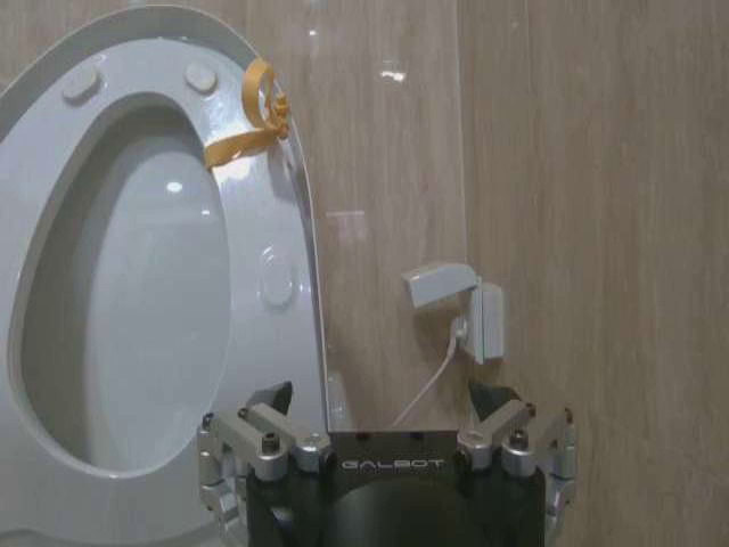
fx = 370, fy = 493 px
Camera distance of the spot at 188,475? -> 35.2 centimetres or so.
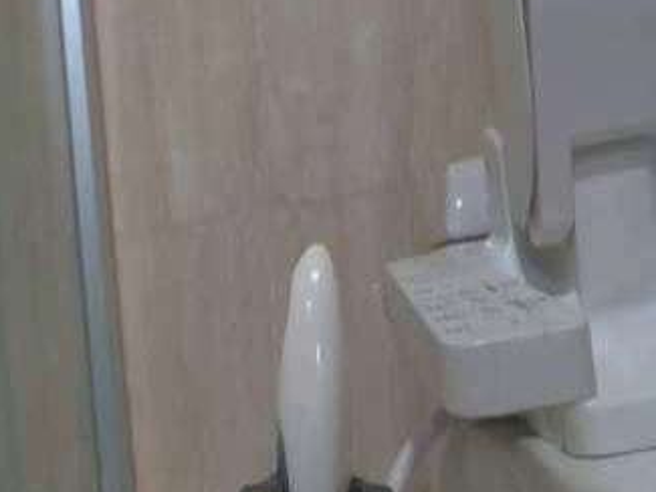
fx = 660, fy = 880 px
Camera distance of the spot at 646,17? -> 44.0 centimetres or so.
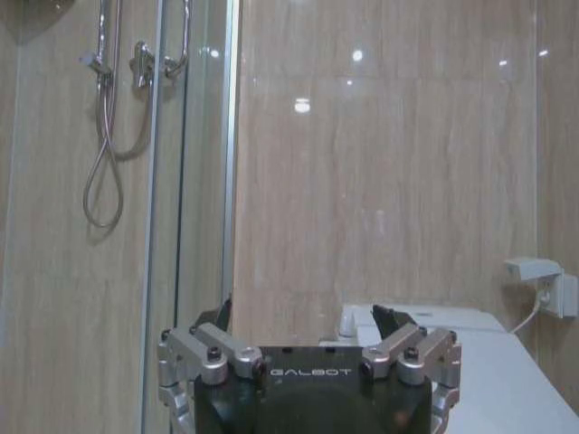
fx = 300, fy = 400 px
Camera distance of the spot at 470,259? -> 101.7 centimetres or so.
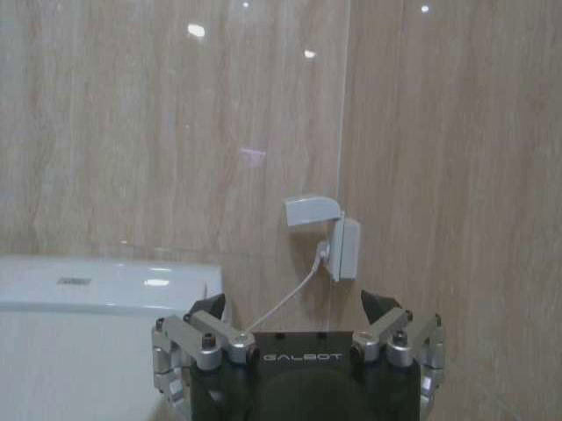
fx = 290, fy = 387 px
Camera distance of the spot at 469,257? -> 31.8 centimetres or so.
